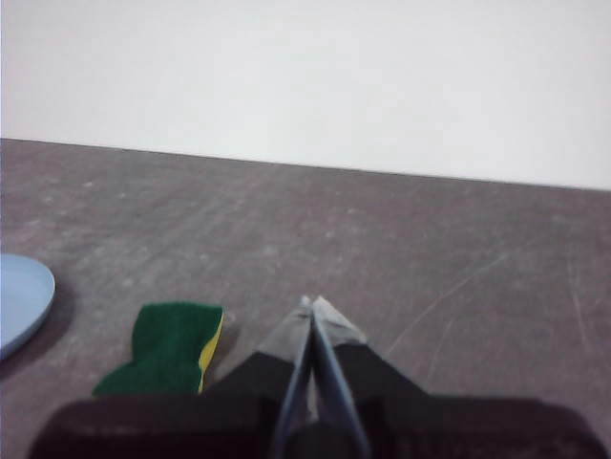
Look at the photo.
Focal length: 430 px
As for the cloth seen at (170, 347) and point (585, 187), the farther away is point (585, 187).
Between point (321, 387) and point (115, 28), the one more in the foreground is point (321, 387).
Checking point (79, 69) against point (241, 283), the farther from the camera turns out to be point (79, 69).
The z-distance from the camera to point (406, 129) is 29.6 inches.
